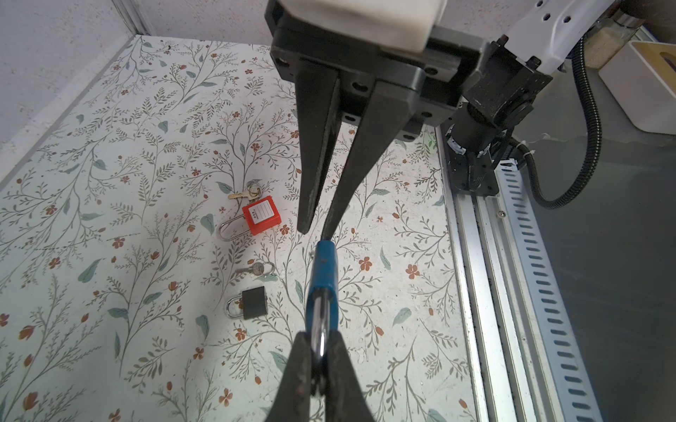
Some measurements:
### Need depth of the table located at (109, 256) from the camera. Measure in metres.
Roughly 0.329 m.

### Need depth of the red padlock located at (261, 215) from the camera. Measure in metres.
Roughly 0.335 m.

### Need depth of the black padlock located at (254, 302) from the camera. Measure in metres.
Roughly 0.291 m.

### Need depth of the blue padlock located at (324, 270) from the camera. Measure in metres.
Roughly 0.105 m.

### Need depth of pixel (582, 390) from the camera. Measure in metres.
Roughly 0.258 m.

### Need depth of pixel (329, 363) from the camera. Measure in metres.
Roughly 0.074 m.

